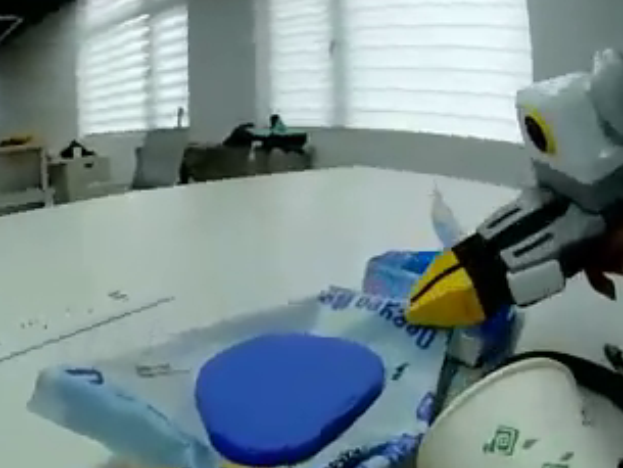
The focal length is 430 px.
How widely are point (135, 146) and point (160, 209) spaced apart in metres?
2.782

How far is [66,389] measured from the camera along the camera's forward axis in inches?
5.10

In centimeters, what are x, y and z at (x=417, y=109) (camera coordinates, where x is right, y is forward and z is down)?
(58.6, 220.4, -65.8)

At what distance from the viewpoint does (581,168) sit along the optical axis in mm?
204

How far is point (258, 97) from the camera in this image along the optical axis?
2676 millimetres

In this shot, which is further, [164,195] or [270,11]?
[270,11]

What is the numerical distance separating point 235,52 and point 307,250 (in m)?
2.542

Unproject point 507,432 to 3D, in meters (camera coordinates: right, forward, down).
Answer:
(0.067, 0.120, 0.061)

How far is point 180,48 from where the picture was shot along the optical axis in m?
2.966

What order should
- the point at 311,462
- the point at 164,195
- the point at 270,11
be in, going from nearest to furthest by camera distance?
1. the point at 311,462
2. the point at 164,195
3. the point at 270,11

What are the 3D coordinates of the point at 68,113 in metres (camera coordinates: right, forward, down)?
(-2.408, 3.793, -1.289)

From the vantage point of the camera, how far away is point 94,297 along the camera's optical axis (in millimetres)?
342

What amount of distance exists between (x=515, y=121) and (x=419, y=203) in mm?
1321

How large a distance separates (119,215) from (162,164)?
194.0cm

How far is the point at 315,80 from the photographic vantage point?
2481 mm

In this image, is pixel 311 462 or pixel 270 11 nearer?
pixel 311 462

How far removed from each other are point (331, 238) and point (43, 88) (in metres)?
4.681

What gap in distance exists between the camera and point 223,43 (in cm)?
274.8

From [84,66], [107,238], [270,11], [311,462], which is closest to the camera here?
[311,462]

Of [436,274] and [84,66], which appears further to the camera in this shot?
[84,66]

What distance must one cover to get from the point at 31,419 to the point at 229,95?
2.841m

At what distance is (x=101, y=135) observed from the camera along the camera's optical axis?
3.543 metres

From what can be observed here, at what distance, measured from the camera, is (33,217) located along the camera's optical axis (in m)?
0.658
